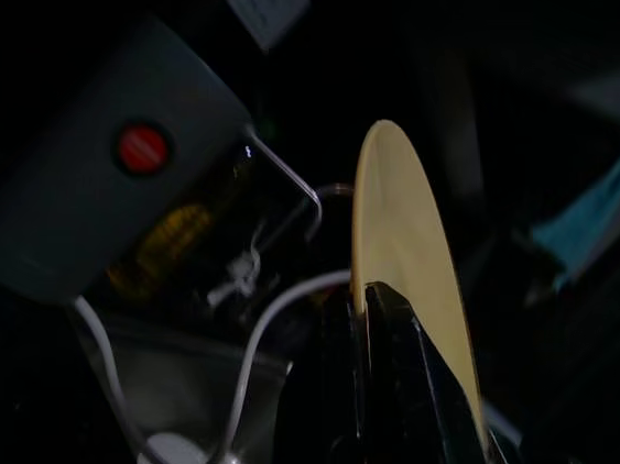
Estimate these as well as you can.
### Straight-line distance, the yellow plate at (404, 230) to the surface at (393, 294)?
My estimate is 0.121 metres.

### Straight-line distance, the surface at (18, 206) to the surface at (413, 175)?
My estimate is 0.292 metres.

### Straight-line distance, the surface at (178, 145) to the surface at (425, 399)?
My estimate is 0.346 metres.

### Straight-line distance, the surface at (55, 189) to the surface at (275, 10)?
My estimate is 0.316 metres.

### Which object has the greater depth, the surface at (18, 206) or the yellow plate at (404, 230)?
The surface at (18, 206) is more distant.

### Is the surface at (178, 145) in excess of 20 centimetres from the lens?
Yep.

